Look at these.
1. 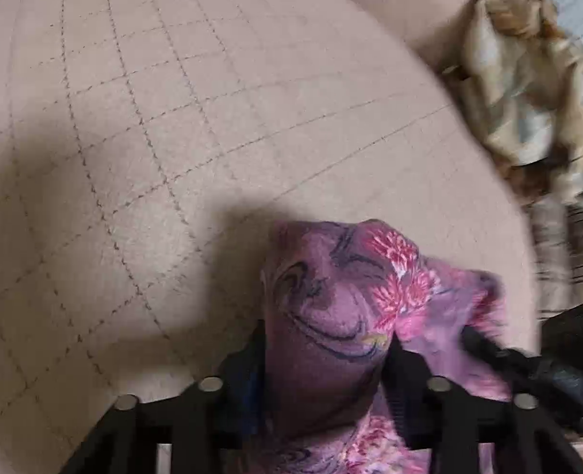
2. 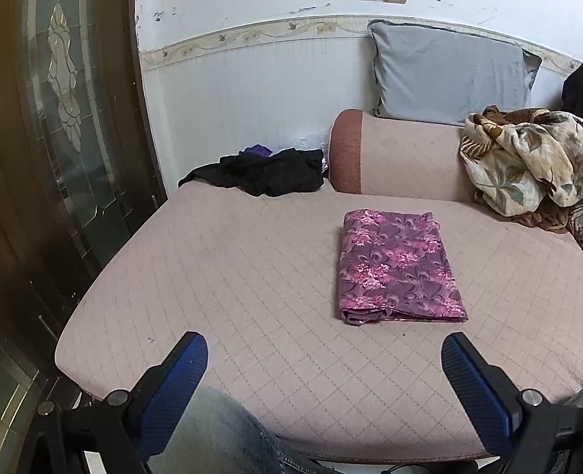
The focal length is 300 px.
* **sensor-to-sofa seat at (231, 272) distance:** 0.593 m
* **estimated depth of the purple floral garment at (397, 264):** 0.527 m
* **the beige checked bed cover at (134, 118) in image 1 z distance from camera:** 0.125 m
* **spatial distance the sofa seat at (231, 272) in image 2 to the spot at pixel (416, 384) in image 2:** 0.408 m
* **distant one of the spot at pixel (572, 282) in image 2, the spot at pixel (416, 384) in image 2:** the spot at pixel (572, 282) in image 2
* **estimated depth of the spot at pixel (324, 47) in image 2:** 0.932 m
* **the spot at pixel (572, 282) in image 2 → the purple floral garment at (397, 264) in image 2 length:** 0.459 m
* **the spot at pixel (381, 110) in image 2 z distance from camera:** 0.911 m
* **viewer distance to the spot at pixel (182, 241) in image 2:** 0.710 m
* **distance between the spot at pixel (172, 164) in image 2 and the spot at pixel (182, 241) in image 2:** 0.802 m
